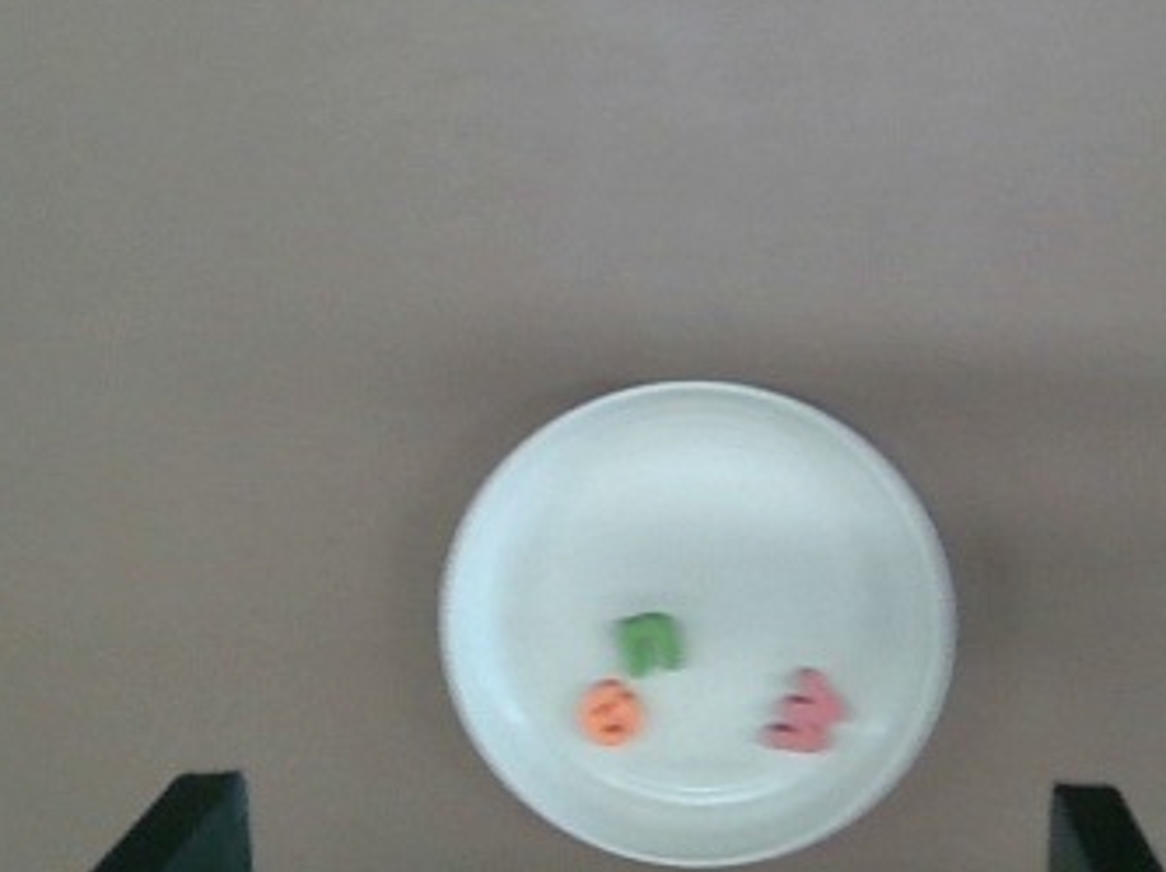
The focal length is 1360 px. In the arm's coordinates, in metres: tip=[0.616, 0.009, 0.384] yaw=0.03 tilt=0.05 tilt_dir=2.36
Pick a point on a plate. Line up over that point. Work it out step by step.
Plate: at (698, 590)
Where the gripper would land: (750, 396)
Gap right in the picture ~ -0.021 m
Gap up in the picture ~ -0.081 m
Picture right, in the arm's axes = (cos(yaw), sin(yaw)) = (cos(0.03), sin(0.03)) = (1.000, 0.030)
Picture up, in the arm's axes = (-sin(yaw), cos(yaw)) = (-0.030, 1.000)
Move = gap right * picture right + gap up * picture up = -0.021 * (1.000, 0.030) + (-0.081) * (-0.030, 1.000) = (-0.019, -0.082) m
Target = tip + move = (0.616, 0.009) + (-0.019, -0.082) = (0.597, -0.073) m
Length of the move = sqrt((-0.019)**2 + (-0.082)**2) = 0.084 m
Lined up before the move (within 0.02 m)? 0.084 >= 0.02, so no
